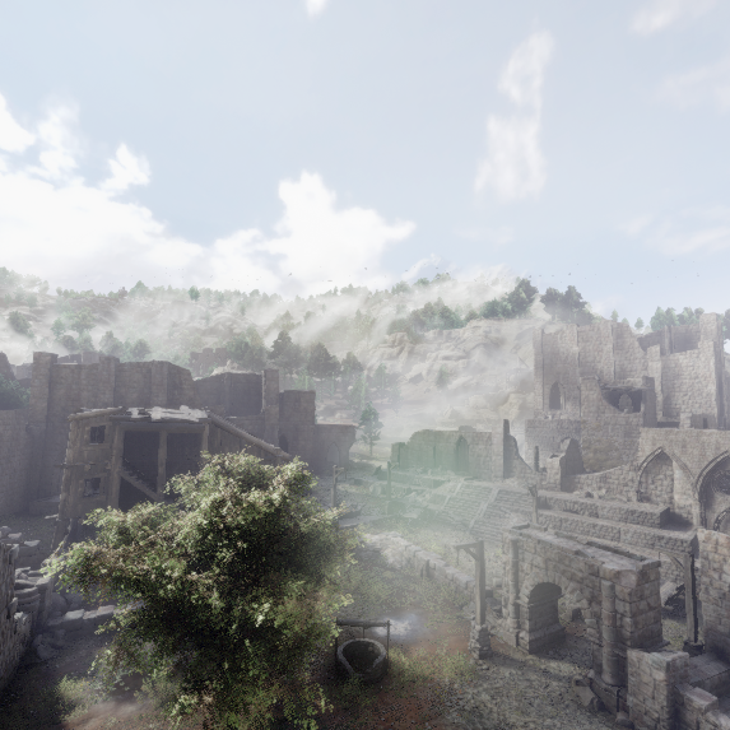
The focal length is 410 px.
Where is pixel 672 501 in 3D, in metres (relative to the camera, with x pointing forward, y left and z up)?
(30.20, -23.52, -10.53)

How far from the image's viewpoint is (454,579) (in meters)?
22.6

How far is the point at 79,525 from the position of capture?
2701 cm

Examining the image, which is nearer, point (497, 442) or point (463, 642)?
point (463, 642)

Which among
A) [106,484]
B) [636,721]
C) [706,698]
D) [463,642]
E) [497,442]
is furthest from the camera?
[497,442]

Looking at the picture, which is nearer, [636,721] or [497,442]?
[636,721]

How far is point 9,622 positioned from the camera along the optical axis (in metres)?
14.0

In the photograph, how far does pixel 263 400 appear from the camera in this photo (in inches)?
1757

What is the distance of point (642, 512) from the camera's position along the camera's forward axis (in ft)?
93.5

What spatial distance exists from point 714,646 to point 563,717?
6.98m

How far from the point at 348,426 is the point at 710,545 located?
4360 cm

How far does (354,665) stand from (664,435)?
28440 millimetres

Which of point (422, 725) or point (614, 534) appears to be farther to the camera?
point (614, 534)

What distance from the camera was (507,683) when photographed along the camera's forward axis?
1548 cm

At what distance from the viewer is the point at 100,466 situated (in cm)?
2303

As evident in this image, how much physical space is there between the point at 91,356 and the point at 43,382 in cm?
2646

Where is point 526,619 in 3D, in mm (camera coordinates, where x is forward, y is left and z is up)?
(17865, -7312, -11538)

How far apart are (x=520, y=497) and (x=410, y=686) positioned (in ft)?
75.3

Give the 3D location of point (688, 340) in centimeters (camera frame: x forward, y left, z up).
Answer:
(5371, -4371, 307)

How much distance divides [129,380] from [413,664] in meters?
33.5

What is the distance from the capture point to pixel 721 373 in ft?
155

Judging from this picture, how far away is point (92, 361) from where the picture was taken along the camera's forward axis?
195 feet

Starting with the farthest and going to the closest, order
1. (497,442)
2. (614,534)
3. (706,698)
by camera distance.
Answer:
(497,442), (614,534), (706,698)
